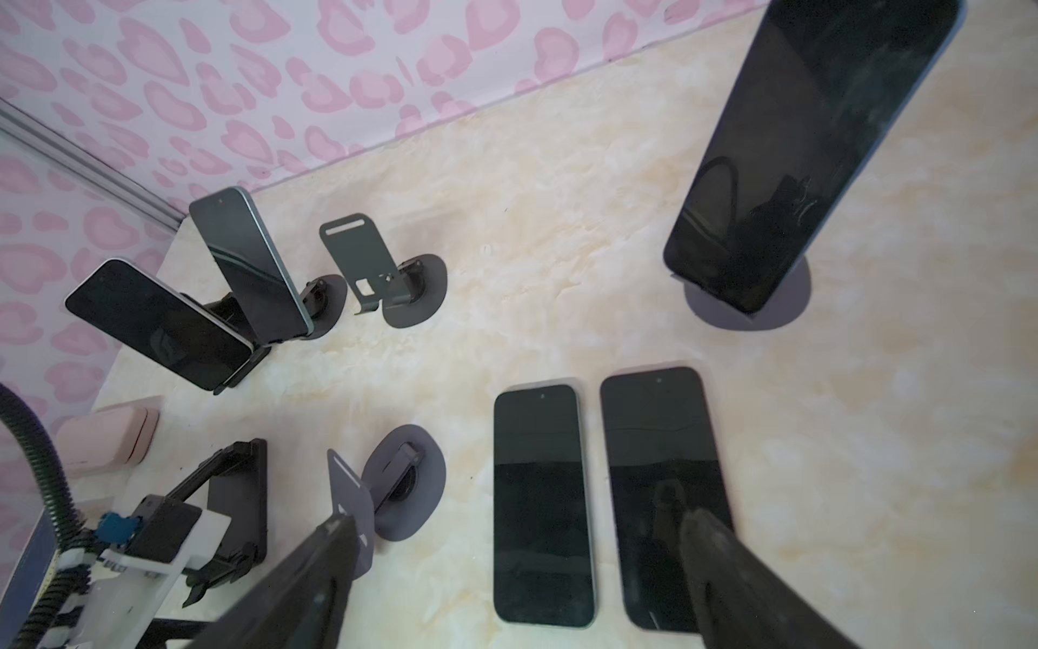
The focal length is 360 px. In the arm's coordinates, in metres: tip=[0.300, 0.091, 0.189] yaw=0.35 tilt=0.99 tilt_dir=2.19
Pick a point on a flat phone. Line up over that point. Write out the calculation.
Flat phone: at (542, 449)
Spot straight below the gripper: (612, 525)
Gap right in the image: about -0.044 m
Gap up in the image: about 0.048 m
Image right, in the arm's axes = (cos(yaw), sin(yaw)) = (cos(0.35), sin(0.35)) = (0.939, 0.343)
Image up, in the arm's axes = (-sin(yaw), cos(yaw)) = (-0.343, 0.939)
Move = gap right * image right + gap up * image up = -0.044 * (0.939, 0.343) + 0.048 * (-0.343, 0.939) = (-0.058, 0.030) m
Goal = tip + move = (0.300, 0.091) + (-0.058, 0.030) = (0.242, 0.121) m
Distance to move = sqrt((-0.058)^2 + 0.030^2) = 0.065 m
Lined up before moving (within 0.02 m)? 0.065 >= 0.02, so no
